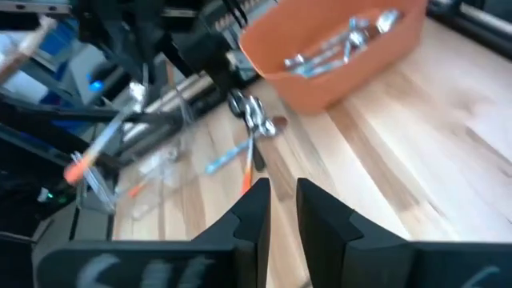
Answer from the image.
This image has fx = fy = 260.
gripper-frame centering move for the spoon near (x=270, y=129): right by 1.0 centimetres / down by 8.3 centimetres
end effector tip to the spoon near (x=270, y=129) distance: 36.9 centimetres
